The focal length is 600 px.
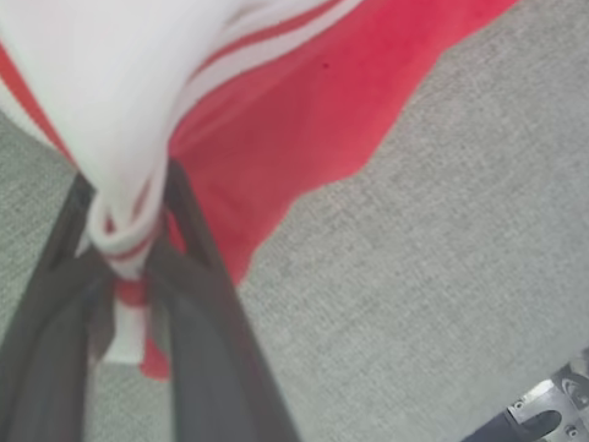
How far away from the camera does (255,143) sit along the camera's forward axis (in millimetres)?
140

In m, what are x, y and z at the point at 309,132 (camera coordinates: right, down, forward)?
(0.004, -0.021, 0.144)

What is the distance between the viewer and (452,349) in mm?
199

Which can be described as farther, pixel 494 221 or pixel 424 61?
pixel 494 221

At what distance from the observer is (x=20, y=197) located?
0.127m

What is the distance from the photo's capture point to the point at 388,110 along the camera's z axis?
150 mm

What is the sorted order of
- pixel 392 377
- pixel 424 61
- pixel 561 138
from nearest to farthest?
1. pixel 424 61
2. pixel 561 138
3. pixel 392 377

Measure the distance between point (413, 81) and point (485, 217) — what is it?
1.94 inches

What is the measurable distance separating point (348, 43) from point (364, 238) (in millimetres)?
54

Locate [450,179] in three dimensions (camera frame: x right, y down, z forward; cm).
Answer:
(4.0, -1.2, 16.8)

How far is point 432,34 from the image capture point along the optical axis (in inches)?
5.66

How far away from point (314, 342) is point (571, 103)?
93mm

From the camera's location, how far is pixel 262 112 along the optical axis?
0.137 metres

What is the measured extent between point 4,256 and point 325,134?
8.1cm

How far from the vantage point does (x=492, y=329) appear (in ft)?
0.660

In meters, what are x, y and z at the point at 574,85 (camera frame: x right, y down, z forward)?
(0.072, -0.036, 0.168)

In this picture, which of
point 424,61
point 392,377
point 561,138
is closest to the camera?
point 424,61

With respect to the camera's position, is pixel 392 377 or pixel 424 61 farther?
pixel 392 377

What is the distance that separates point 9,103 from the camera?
115mm

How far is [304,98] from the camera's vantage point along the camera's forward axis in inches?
5.47

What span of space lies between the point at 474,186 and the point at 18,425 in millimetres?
139

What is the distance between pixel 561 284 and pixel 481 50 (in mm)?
84
